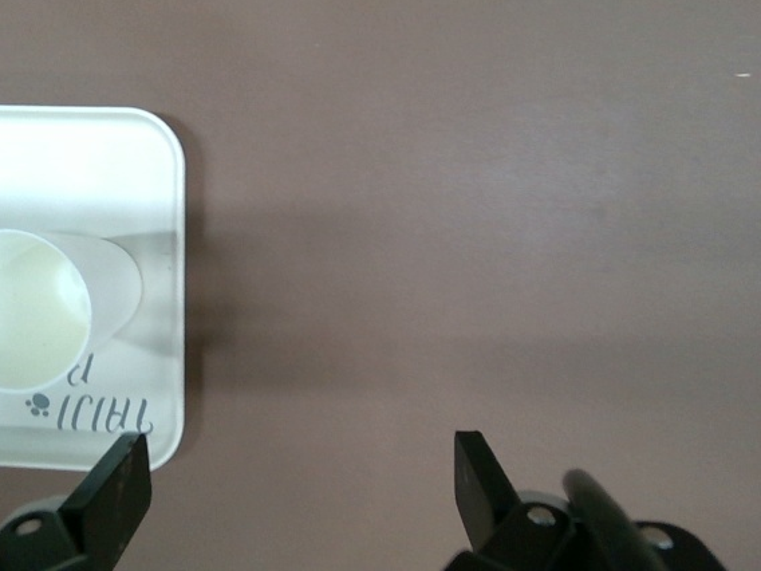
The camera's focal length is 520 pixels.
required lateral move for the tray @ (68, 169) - Left
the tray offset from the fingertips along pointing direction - 16.2 cm
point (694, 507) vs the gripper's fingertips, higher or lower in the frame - Lower
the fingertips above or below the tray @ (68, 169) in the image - Below
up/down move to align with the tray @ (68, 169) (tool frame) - Up by 9.1 cm
